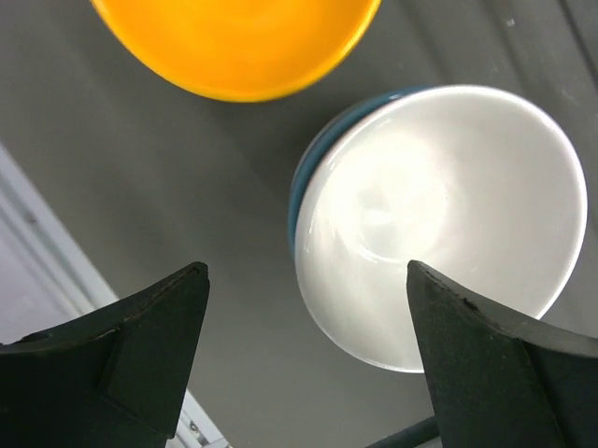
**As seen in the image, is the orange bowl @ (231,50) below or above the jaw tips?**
Above

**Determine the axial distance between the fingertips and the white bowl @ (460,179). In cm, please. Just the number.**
5.3

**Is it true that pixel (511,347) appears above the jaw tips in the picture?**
Nope

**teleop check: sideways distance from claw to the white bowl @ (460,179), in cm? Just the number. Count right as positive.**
+7.7

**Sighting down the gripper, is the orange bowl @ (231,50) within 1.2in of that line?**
Nope

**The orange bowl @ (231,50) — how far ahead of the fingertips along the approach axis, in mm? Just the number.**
73

